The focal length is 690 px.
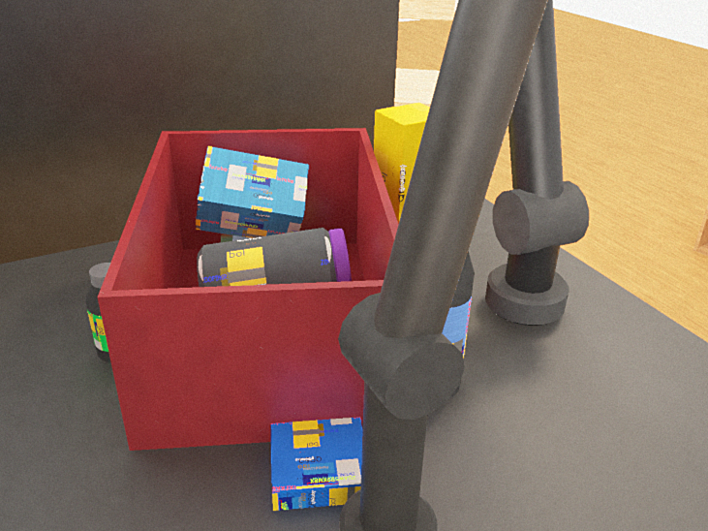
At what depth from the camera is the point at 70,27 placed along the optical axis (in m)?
1.010

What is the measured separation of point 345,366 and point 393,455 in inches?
6.01

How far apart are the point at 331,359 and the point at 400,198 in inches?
12.08

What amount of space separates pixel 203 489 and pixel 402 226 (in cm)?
33.2

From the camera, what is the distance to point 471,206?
386mm

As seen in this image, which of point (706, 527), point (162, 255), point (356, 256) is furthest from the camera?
point (356, 256)

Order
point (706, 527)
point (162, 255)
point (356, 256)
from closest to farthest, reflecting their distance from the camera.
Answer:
1. point (706, 527)
2. point (162, 255)
3. point (356, 256)

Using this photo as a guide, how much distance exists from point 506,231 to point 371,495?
0.394 metres

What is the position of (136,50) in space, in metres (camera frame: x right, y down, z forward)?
(-0.338, -0.333, 1.067)

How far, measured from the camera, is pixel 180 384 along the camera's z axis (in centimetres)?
60.1

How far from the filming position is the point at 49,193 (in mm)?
1108

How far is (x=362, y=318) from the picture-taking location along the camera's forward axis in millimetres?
444

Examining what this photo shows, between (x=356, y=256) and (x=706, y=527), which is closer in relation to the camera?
(x=706, y=527)

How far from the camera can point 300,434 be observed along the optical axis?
2.038ft

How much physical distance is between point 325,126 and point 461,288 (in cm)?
72.6

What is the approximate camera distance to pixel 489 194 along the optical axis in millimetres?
2835

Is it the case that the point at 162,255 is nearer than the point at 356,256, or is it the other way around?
the point at 162,255

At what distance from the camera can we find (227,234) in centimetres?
88.3

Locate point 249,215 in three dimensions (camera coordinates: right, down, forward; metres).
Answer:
(-0.126, -0.060, 0.825)

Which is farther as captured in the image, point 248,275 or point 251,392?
point 248,275

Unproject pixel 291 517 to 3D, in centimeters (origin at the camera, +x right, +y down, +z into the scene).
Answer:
(-5.3, 21.1, 57.4)

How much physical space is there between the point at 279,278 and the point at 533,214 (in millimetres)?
286

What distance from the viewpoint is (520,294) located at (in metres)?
0.811
